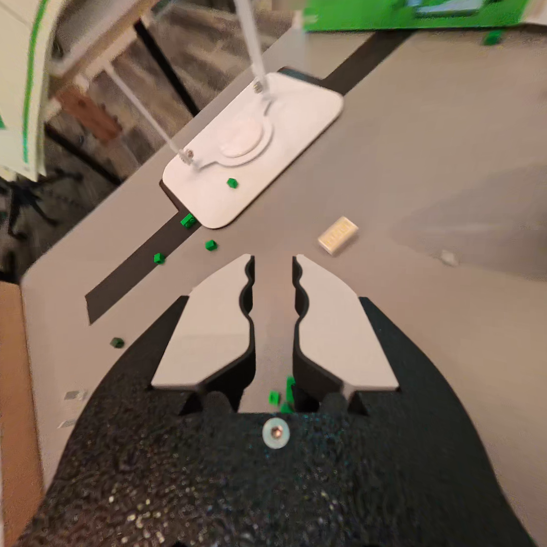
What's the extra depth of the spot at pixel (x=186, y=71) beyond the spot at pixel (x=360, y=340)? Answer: About 1.792 m
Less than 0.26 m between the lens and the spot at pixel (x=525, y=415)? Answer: Yes
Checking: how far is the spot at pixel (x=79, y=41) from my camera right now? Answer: About 0.149 m
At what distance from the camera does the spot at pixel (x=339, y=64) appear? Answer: About 0.299 m
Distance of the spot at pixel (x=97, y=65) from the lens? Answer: About 2.496 m
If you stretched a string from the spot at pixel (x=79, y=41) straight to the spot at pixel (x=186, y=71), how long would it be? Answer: About 2.353 m
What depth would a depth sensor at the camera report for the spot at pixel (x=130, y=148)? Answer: About 1.726 m
